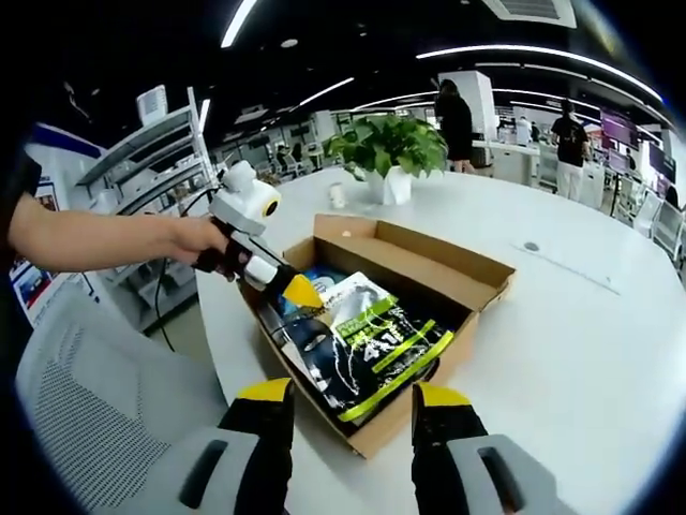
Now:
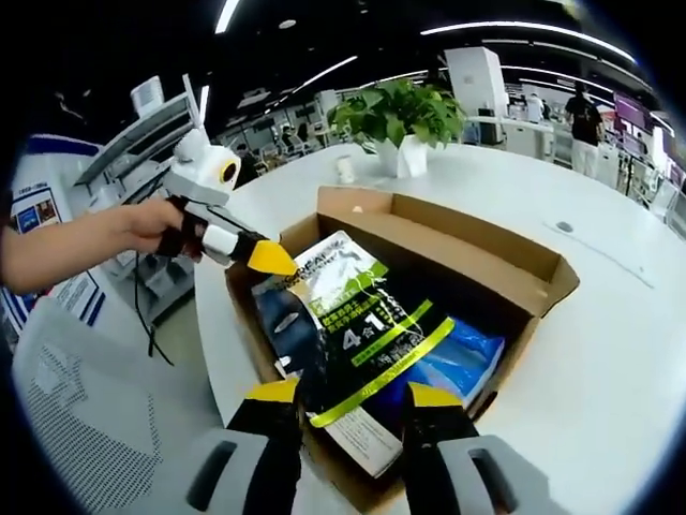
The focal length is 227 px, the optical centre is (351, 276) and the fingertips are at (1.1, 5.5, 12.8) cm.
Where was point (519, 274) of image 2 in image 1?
[481, 287]
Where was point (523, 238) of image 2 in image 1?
[484, 257]
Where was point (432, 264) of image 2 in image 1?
[408, 281]
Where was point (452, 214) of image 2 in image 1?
[427, 238]
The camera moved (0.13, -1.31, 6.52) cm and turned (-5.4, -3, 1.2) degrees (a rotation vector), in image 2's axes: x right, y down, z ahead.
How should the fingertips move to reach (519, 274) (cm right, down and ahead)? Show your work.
In image 1: (481, 287)
Lens distortion: too large to triangulate
Estimated depth ≈ 21.3 cm
Right of the camera ≈ 19.5 cm
Down from the camera ≈ -0.3 cm
Offset = (right, down, depth) − fingertips = (19.5, -0.3, 21.3) − (1.1, 5.5, 12.8) = (18.4, -5.8, 8.5) cm
Between the fingers? no
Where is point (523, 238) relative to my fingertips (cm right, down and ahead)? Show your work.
In image 1: (484, 257)
Lens distortion: too large to triangulate
Estimated depth ≈ 22.3 cm
Right of the camera ≈ 21.6 cm
Down from the camera ≈ -4.8 cm
Offset = (right, down, depth) − fingertips = (21.6, -4.8, 22.3) − (1.1, 5.5, 12.8) = (20.5, -10.3, 9.5) cm
Between the fingers? no
